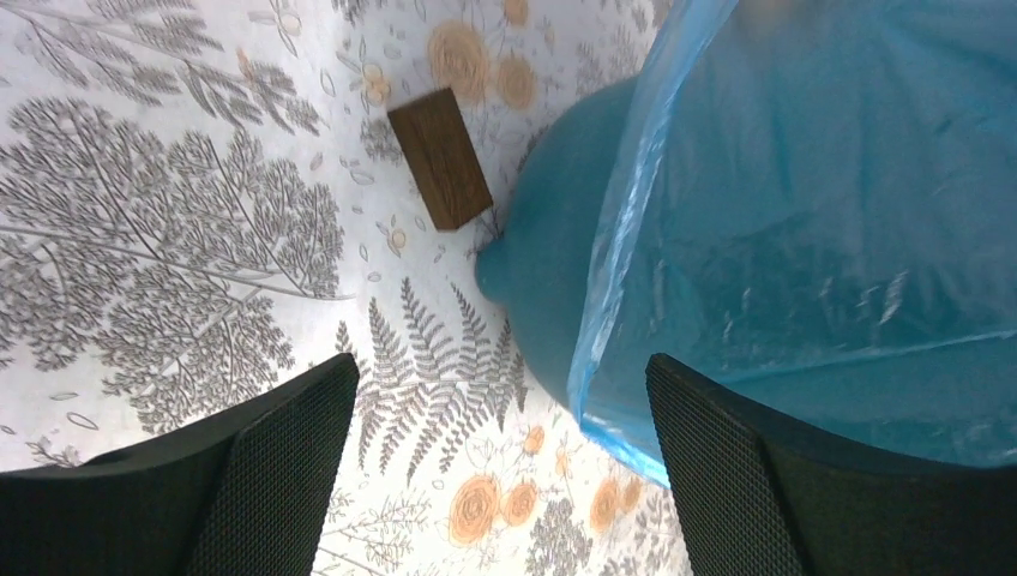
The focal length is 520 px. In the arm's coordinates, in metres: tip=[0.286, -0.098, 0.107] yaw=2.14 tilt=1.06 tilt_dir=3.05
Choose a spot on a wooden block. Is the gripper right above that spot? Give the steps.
Wooden block: at (439, 157)
Spot straight below the gripper: (331, 320)
Error right in the picture ≈ 0.046 m
Error up in the picture ≈ 0.070 m
Picture right, in the arm's axes = (cos(yaw), sin(yaw)) = (cos(2.14), sin(2.14)) = (-0.539, 0.842)
Picture up, in the arm's axes = (-sin(yaw), cos(yaw)) = (-0.842, -0.539)
Move = error right × picture right + error up × picture up = 0.046 × (-0.539, 0.842) + 0.070 × (-0.842, -0.539) = (-0.084, 0.001) m
New position = tip + move = (0.286, -0.098) + (-0.084, 0.001) = (0.202, -0.097) m
Distance to move = √((-0.084)² + 0.001²) = 0.084 m
Lined up (within 0.02 m)? 0.084 ≥ 0.02, so no
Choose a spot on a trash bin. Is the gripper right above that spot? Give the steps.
Trash bin: at (540, 276)
Spot straight below the gripper: (331, 320)
Error right in the picture ≈ 0.083 m
Error up in the picture ≈ 0.016 m
Picture right, in the arm's axes = (cos(yaw), sin(yaw)) = (cos(2.14), sin(2.14)) = (-0.539, 0.842)
Picture up, in the arm's axes = (-sin(yaw), cos(yaw)) = (-0.842, -0.539)
Move = error right × picture right + error up × picture up = 0.083 × (-0.539, 0.842) + 0.016 × (-0.842, -0.539) = (-0.058, 0.061) m
New position = tip + move = (0.286, -0.098) + (-0.058, 0.061) = (0.228, -0.037) m
Distance to move = √((-0.058)² + 0.061²) = 0.084 m
Lined up (within 0.02 m)? 0.084 ≥ 0.02, so no
